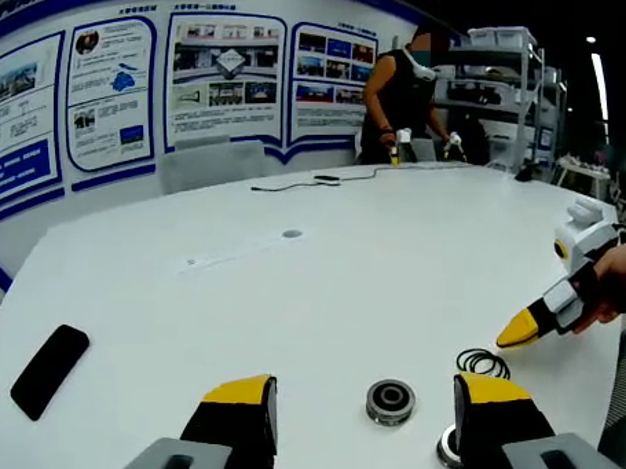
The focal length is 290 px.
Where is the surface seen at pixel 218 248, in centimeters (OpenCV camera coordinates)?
(-18.5, 2.5, 54.3)

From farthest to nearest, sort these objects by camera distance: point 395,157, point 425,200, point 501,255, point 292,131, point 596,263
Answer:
point 292,131, point 395,157, point 425,200, point 501,255, point 596,263

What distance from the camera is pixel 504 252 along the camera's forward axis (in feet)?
1.597

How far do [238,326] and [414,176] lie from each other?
1018mm

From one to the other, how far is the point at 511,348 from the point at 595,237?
16.2 centimetres

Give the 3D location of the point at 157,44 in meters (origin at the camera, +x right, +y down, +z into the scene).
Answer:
(-1.140, -1.290, 1.492)

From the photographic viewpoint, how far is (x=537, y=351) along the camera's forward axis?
0.809ft

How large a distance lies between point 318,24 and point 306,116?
0.854m

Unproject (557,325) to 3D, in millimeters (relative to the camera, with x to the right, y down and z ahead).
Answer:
(241, 92, 205)

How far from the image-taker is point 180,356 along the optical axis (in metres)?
0.285

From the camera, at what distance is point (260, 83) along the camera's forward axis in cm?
202.6

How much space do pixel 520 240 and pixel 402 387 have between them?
520mm

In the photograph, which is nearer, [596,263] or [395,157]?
[596,263]

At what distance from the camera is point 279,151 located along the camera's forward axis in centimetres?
236.8

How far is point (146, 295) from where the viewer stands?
39.4 centimetres

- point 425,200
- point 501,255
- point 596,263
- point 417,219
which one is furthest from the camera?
point 425,200

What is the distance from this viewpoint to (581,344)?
23.3 cm

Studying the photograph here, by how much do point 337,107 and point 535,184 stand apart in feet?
5.983

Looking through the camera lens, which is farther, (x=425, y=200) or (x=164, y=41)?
(x=164, y=41)

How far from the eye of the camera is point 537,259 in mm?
450

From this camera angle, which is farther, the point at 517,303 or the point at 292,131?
the point at 292,131

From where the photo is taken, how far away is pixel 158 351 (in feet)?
0.951

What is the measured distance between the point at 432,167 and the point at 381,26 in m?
1.986
